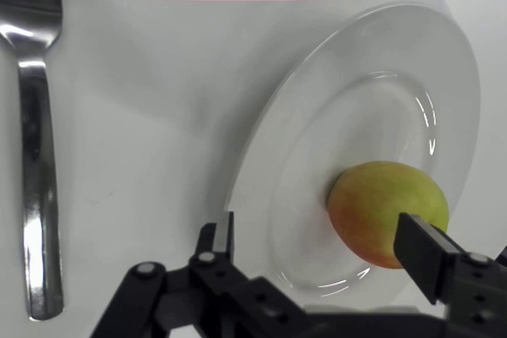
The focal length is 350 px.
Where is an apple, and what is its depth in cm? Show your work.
Position in the image: (379, 200)
Edges: (344, 244), (425, 173)
Size in pixels = √((425 − 344)² + (244 − 173)²) = 108 px
Actual size ≈ 6.9 cm
Distance from the camera = focal length × actual size ÷ size in pixels = 350 × 6.9 ÷ 108 = 22.4 cm
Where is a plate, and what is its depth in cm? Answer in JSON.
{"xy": [275, 118], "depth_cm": 20.1}
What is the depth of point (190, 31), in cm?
16.9
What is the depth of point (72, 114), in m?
0.15
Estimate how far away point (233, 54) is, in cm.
18.4
